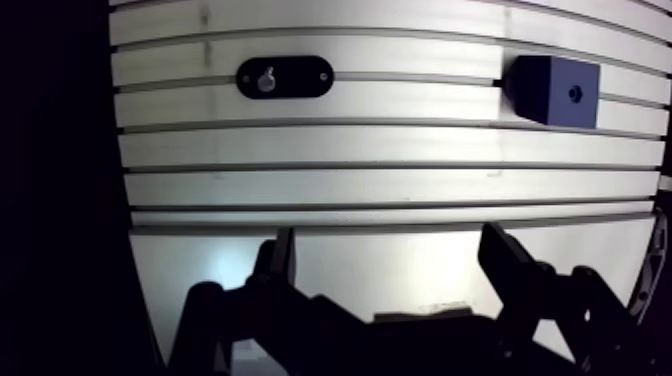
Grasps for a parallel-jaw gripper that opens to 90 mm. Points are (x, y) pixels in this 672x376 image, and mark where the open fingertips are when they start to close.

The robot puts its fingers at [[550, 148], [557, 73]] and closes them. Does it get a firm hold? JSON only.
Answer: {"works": false, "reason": "finger_hits_object"}

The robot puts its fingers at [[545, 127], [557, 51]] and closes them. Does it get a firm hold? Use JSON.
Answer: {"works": true}

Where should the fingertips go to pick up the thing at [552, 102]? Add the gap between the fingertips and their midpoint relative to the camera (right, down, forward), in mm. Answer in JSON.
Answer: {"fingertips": [[550, 128], [555, 50]], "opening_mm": 90, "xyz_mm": [261, -115, 364]}

